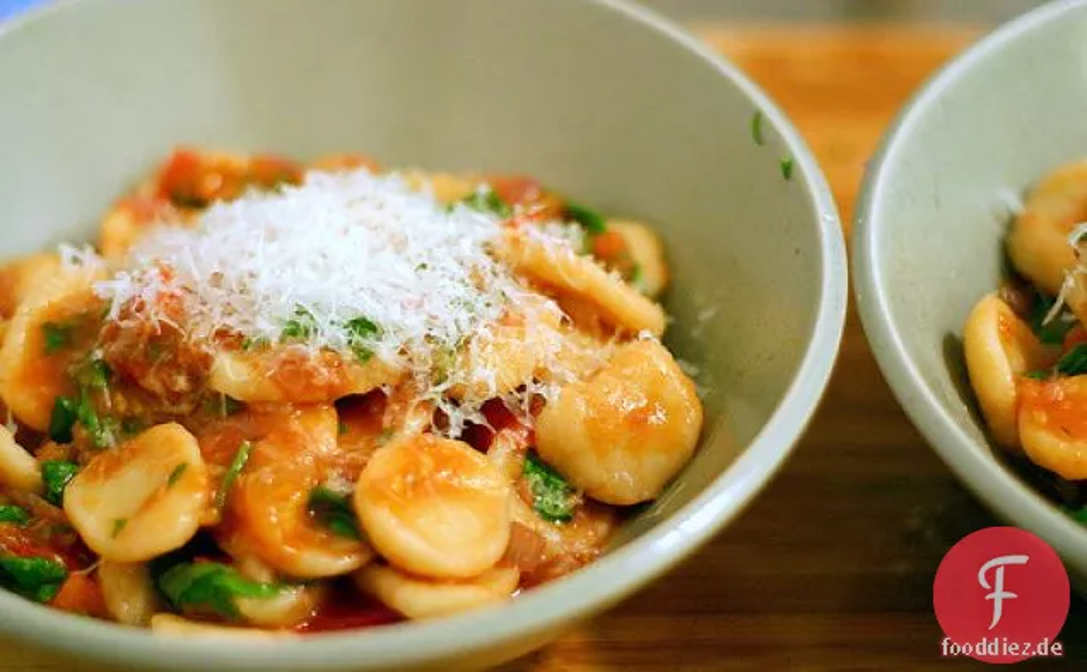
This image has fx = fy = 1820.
Input: Need depth of the chopped green herb @ (211, 587) from the camera.
Output: Its depth is about 9.4 inches.
Input: Depth to the orecchiette pasta @ (296, 377), please.
Output: It's about 10.0 inches away.
Input: How far away does the grated parmesan cheese @ (339, 277) sit from the point where this was shot?
Output: Somewhere near 10.4 inches.
Input: Give an estimate of the distance between the chopped green herb @ (211, 587) and the grated parmesan cheese @ (339, 277).
Output: approx 2.0 inches
Input: Distance of the surface at (607, 518) from the lens?
Output: I'd say 10.4 inches.
Input: How long would a straight line from the orecchiette pasta @ (296, 377) to the surface at (922, 132) be?
Output: 4.2 inches or so.
